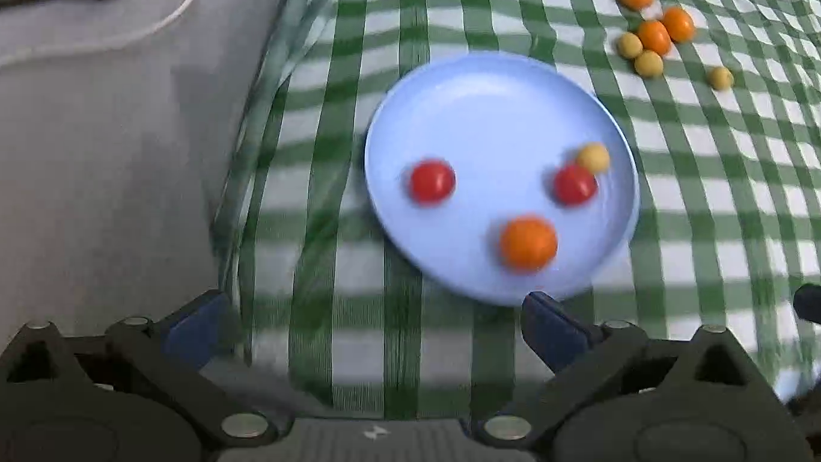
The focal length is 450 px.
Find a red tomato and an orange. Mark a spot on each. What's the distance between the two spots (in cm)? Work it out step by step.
Red tomato: pixel (433, 180), depth ≈ 28.8 cm
Orange: pixel (529, 242), depth ≈ 26.2 cm
Gap in the image plane ≈ 6.9 cm
Depth gap = 28.8 − 26.2 = 2.6 cm
Distance = √(gap in the image plane² + depth gap²) = √(6.9² + 2.6²) = 7.4 cm
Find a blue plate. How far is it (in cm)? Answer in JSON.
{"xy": [487, 98], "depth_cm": 33.7}
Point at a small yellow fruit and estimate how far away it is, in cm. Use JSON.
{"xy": [592, 157], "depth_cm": 29.7}
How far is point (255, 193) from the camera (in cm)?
29.6
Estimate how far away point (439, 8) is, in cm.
38.8
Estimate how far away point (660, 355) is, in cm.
7.7
